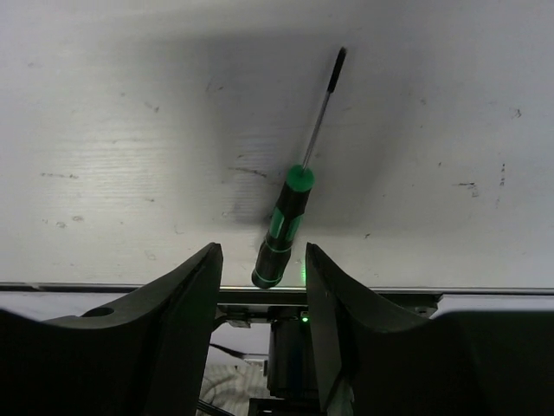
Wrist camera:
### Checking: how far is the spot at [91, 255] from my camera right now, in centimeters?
21.7 centimeters, roughly.

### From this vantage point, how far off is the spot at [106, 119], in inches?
Approximately 4.3 inches.

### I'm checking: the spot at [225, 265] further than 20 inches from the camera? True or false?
False.

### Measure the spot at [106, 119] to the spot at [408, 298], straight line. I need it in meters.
I get 0.236 meters.

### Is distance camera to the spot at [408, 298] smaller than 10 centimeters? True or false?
False.

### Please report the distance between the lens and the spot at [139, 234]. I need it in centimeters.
The camera is 18.6 centimeters from the spot at [139, 234].

